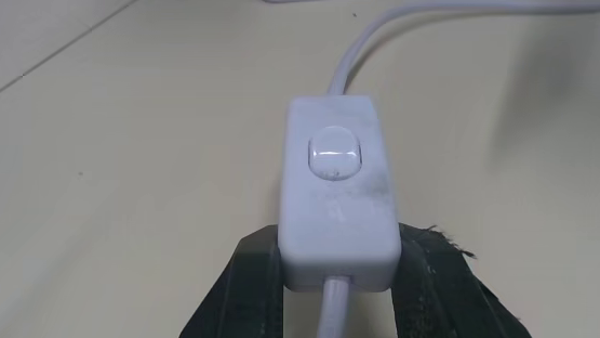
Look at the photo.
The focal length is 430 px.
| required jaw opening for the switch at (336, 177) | 1.2cm |
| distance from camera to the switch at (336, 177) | 9.1cm |
